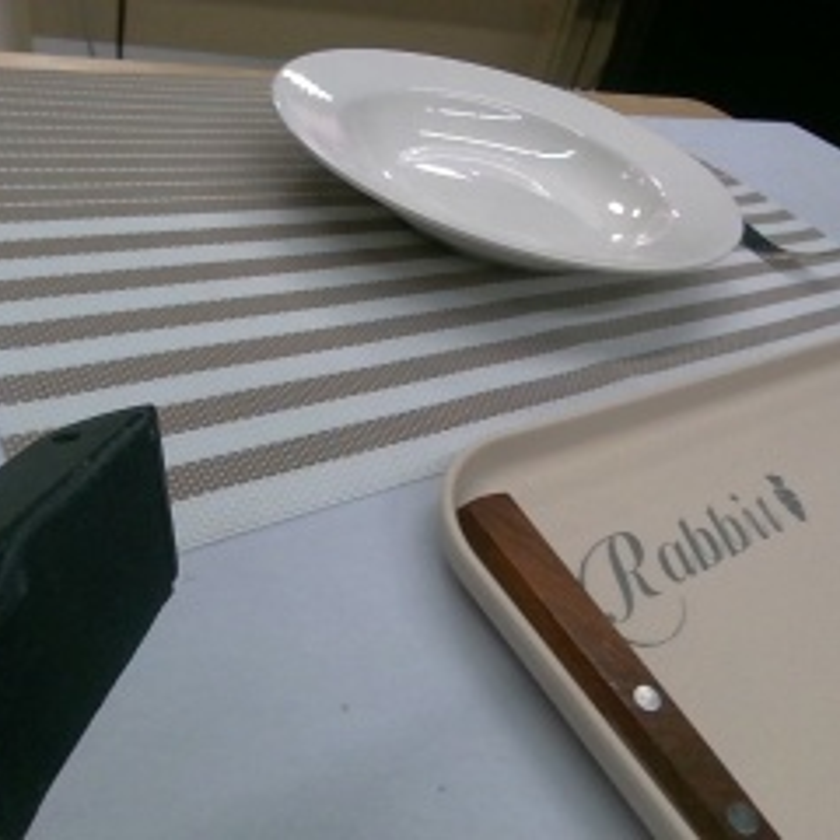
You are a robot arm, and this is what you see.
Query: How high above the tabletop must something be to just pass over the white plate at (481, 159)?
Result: Approx. 34 millimetres.
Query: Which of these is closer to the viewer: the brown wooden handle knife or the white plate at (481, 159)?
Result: The brown wooden handle knife.
